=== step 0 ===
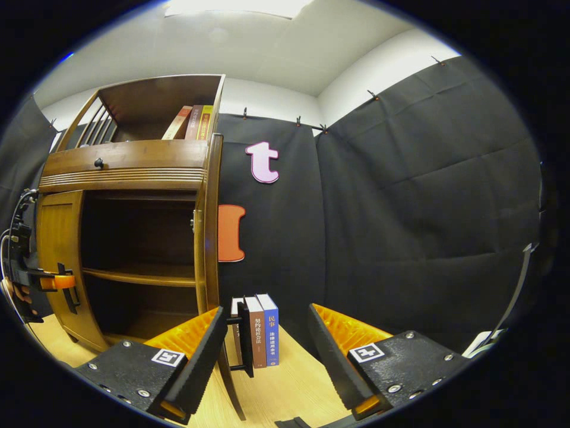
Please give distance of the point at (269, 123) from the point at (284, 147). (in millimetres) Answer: around 251 millimetres
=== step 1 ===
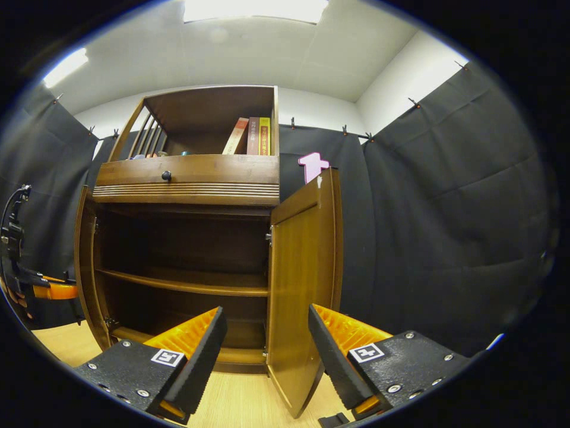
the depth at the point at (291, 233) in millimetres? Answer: around 327 millimetres
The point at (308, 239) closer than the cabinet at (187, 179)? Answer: yes
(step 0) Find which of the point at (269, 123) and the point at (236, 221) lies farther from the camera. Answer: the point at (269, 123)
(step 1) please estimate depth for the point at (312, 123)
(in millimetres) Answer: around 2059 millimetres
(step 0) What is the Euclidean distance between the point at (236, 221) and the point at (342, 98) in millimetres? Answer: around 2106 millimetres
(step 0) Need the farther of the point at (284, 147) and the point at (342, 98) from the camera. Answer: the point at (342, 98)
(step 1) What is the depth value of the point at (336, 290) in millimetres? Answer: around 171 millimetres
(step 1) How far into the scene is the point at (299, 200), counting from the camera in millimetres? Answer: around 289 millimetres
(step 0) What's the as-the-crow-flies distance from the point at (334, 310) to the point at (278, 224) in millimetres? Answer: around 652 millimetres
